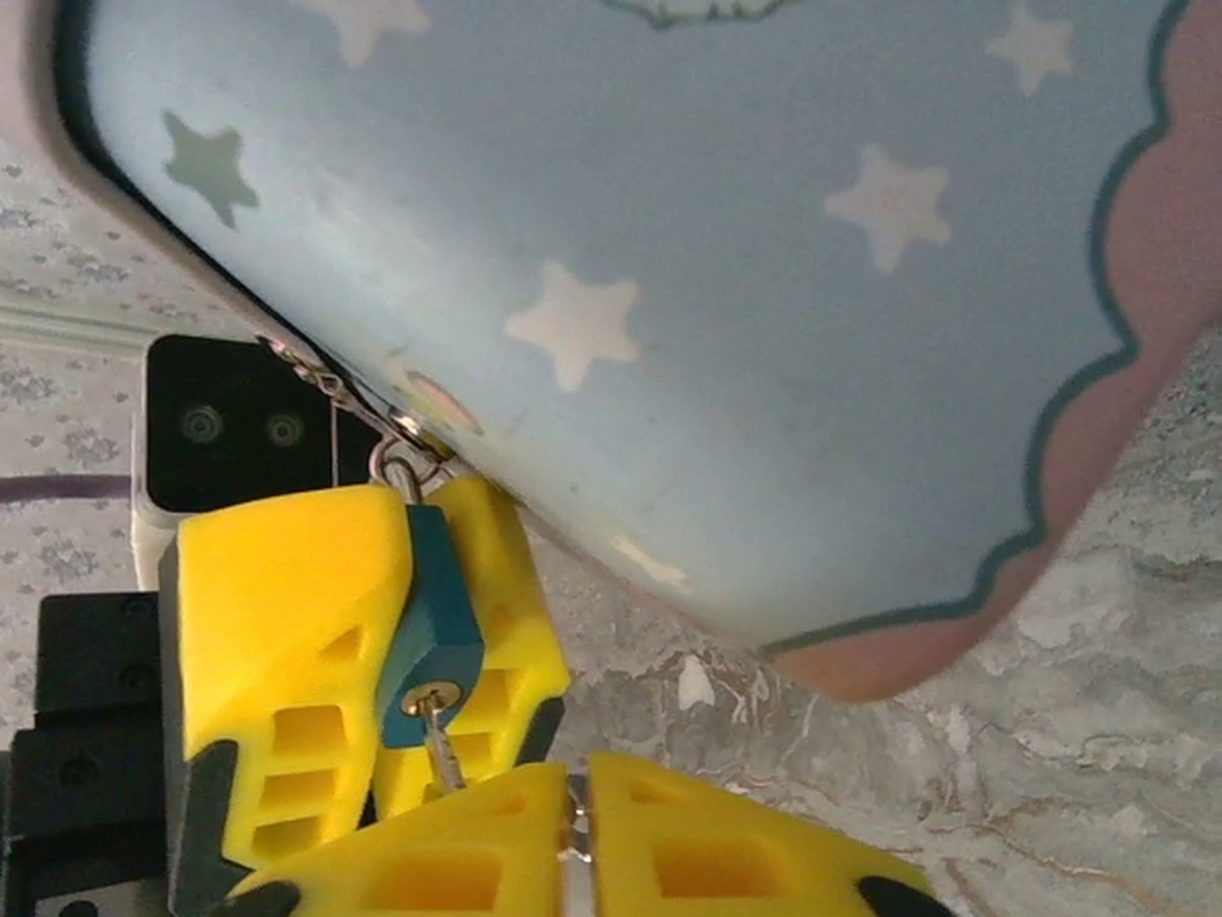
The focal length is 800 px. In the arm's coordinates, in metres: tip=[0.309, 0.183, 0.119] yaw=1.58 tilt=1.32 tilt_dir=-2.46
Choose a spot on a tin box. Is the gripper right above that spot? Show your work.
Tin box: at (730, 308)
Going straight down, the gripper lands at: (1166, 799)
Offset right in the image ≈ 0.063 m (as if seen from straight overhead; perspective puts the point's pixel left of the landing spot)
Offset up in the image ≈ 0.021 m
Image right, in the arm's axes = (cos(yaw), sin(yaw)) = (cos(1.58), sin(1.58)) = (-0.009, 1.000)
Image up, in the arm's axes = (-sin(yaw), cos(yaw)) = (-1.000, -0.009)
Move = offset right * image right + offset up * image up = 0.063 * (-0.009, 1.000) + 0.021 * (-1.000, -0.009) = (-0.022, 0.063) m
New position = tip + move = (0.309, 0.183) + (-0.022, 0.063) = (0.287, 0.246) m
Distance to move = sqrt((-0.022)^2 + 0.063^2) = 0.067 m
Lined up (within 0.02 m)? 0.067 >= 0.02, so no
